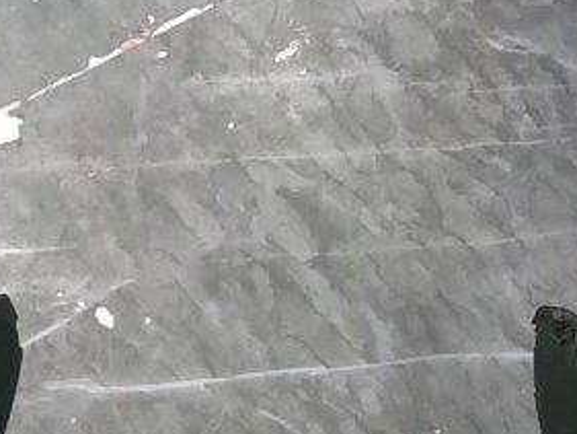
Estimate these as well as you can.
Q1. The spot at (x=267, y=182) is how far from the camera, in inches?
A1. It's 12.6 in away.

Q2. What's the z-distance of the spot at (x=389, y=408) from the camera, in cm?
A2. 31.2 cm.

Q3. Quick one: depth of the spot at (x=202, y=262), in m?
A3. Somewhere near 0.320 m.

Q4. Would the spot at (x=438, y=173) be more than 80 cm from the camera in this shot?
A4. No

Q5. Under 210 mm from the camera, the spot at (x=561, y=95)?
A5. No

